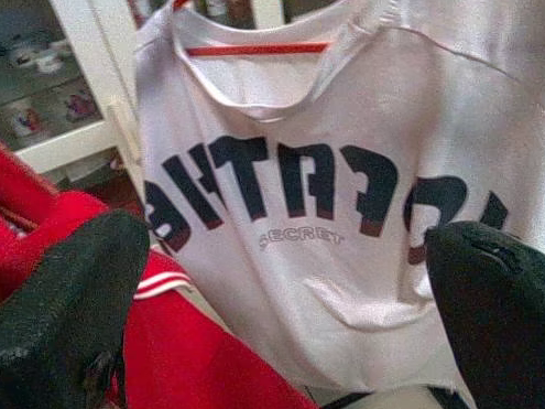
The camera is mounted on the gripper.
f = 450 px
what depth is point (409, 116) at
Measured from the camera, point (409, 116) is 328 mm away.
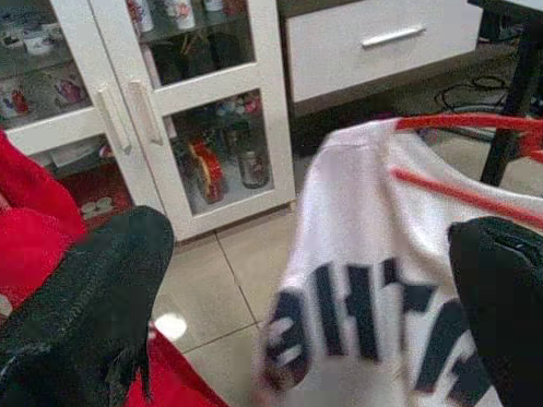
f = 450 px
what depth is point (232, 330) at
Measured from the camera, point (232, 330) is 1040 mm away.
